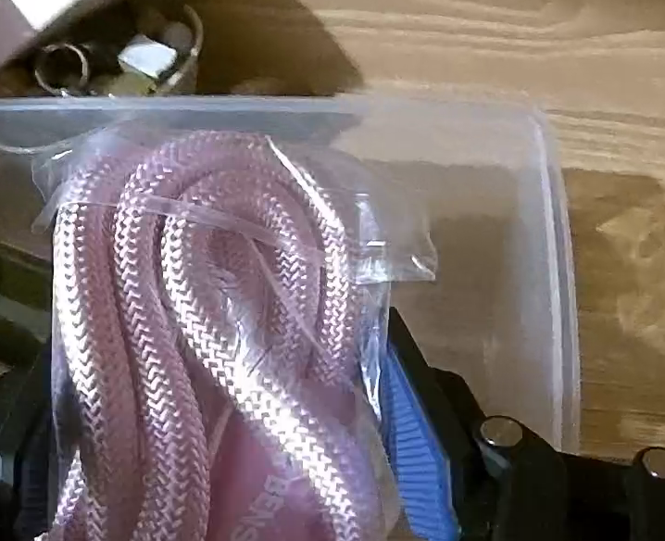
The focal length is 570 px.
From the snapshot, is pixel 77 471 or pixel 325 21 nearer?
pixel 77 471

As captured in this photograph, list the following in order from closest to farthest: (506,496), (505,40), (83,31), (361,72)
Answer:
(506,496) < (83,31) < (505,40) < (361,72)

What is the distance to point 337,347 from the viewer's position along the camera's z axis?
114 mm

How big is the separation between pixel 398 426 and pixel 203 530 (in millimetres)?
41

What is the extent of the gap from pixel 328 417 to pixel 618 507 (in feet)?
0.184

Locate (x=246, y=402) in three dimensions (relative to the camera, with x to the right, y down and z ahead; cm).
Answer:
(-1.6, 2.5, 10.6)

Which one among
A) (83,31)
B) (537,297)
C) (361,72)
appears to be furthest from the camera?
(361,72)

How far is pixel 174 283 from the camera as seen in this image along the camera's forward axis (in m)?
0.111

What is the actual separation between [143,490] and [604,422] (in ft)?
0.473

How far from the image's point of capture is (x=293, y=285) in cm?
11.9

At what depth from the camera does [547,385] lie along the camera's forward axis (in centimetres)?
11.0

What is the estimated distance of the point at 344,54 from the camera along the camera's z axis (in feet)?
0.810

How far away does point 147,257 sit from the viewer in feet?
0.365

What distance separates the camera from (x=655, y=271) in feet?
0.644

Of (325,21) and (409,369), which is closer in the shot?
(409,369)

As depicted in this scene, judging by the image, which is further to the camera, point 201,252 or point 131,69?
point 131,69

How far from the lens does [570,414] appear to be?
0.102 m

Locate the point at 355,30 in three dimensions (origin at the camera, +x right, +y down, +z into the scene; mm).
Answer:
(12, -104, 235)

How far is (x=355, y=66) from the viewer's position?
9.88 inches

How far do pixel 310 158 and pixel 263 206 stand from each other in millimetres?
17

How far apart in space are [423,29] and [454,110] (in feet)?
0.328

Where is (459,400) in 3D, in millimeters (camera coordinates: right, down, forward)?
(23, 23, 98)

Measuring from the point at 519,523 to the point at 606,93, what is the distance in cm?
21.7
